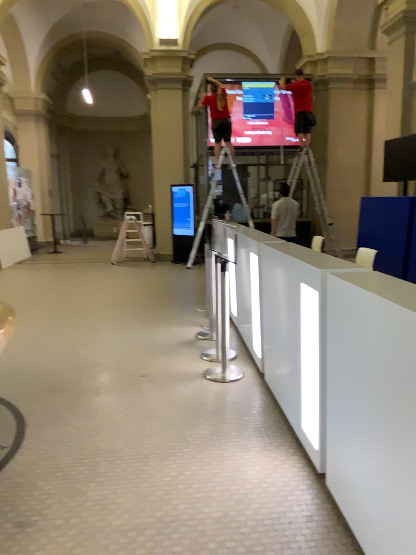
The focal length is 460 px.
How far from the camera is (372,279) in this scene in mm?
1823

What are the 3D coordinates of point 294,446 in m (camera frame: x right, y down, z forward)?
(0.52, 1.03, 2.78)

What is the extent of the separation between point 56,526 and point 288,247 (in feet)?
6.44

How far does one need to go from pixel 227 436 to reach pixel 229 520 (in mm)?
772

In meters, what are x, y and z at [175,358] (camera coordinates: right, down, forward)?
(-0.31, 0.77, 4.33)

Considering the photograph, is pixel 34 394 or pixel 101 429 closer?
pixel 101 429

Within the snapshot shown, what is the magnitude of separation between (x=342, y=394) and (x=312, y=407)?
49cm

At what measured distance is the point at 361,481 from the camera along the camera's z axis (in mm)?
1839

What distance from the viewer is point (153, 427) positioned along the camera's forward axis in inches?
120

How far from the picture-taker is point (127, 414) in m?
3.22

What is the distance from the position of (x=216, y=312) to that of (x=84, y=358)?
1323 mm

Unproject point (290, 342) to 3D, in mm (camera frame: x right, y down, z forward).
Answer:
(494, 404, 2789)

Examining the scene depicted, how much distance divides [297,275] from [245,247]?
156 cm

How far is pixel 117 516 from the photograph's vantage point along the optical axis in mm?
2209

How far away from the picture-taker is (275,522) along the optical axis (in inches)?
84.6

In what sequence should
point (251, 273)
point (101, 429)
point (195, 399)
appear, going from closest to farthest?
point (101, 429) < point (195, 399) < point (251, 273)

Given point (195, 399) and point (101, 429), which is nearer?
point (101, 429)

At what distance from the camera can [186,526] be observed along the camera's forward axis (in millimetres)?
2129

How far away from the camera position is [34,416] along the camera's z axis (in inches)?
126

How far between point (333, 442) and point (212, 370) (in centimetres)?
194

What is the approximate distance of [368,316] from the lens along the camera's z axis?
1647 mm

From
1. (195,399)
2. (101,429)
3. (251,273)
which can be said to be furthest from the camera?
(251,273)
